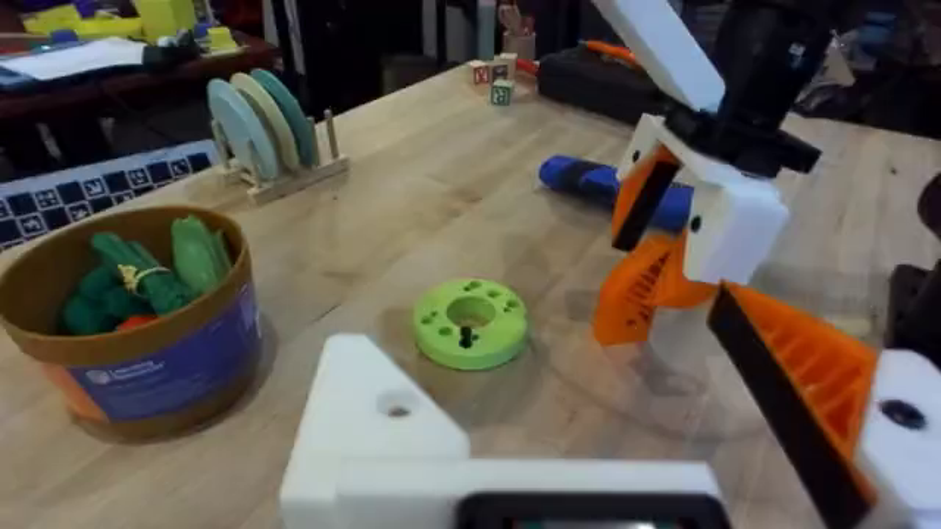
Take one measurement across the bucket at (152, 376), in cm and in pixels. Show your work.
Real span ≈ 15.4 cm
Edges: (114, 215), (146, 438)
Span in the image = sqrt((146 - 114)^2 + (438 - 215)^2) = 225 px
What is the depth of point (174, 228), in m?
0.351
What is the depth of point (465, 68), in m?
0.989
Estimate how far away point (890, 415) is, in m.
0.112
